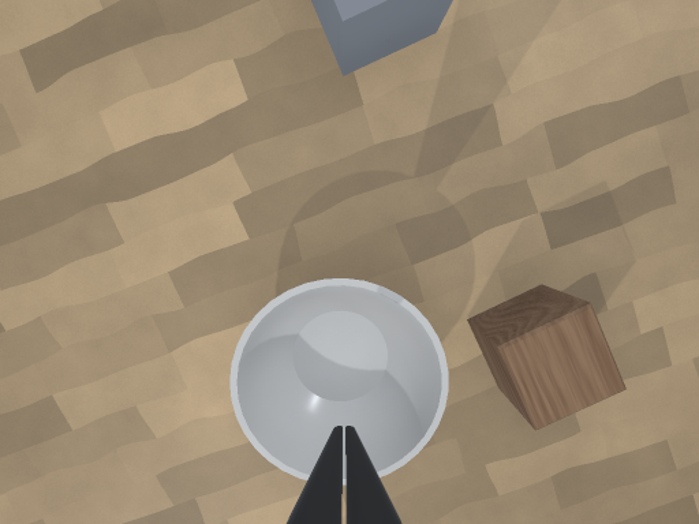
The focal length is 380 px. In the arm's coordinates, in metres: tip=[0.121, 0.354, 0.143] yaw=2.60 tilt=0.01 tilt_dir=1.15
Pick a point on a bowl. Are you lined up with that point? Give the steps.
Bowl: pixel (339, 375)
Spot straight below the gripper: (344, 363)
Error right in the image ~ -0.003 m
Error up in the image ~ -0.007 m
Image right, in the arm's axes = (cos(yaw), sin(yaw)) = (cos(2.60), sin(2.60)) = (-0.857, 0.516)
Image up, in the arm's axes = (-sin(yaw), cos(yaw)) = (-0.516, -0.857)
Move = error right * image right + error up * image up = -0.003 * (-0.857, 0.516) + (-0.007) * (-0.516, -0.857) = (0.006, 0.004) m
New position = tip + move = (0.121, 0.354) + (0.006, 0.004) = (0.127, 0.358) m
Length of the move = sqrt(0.006**2 + 0.004**2) = 0.007 m
Lined up (within 0.02 m)? 0.007 < 0.02, so yes
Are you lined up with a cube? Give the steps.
Cube: pixel (548, 354)
Spot straight below the gripper: (344, 363)
Error right in the image ~ 0.083 m
Error up in the image ~ 0.019 m
Image right, in the arm's axes = (cos(yaw), sin(yaw)) = (cos(2.60), sin(2.60)) = (-0.857, 0.516)
Image up, in the arm's axes = (-sin(yaw), cos(yaw)) = (-0.516, -0.857)
Move = error right * image right + error up * image up = 0.083 * (-0.857, 0.516) + 0.019 * (-0.516, -0.857) = (-0.081, 0.027) m
New position = tip + move = (0.121, 0.354) + (-0.081, 0.027) = (0.040, 0.381) m
Length of the move = sqrt((-0.081)**2 + 0.027**2) = 0.085 m
Lined up (within 0.02 m)? 0.085 >= 0.02, so no
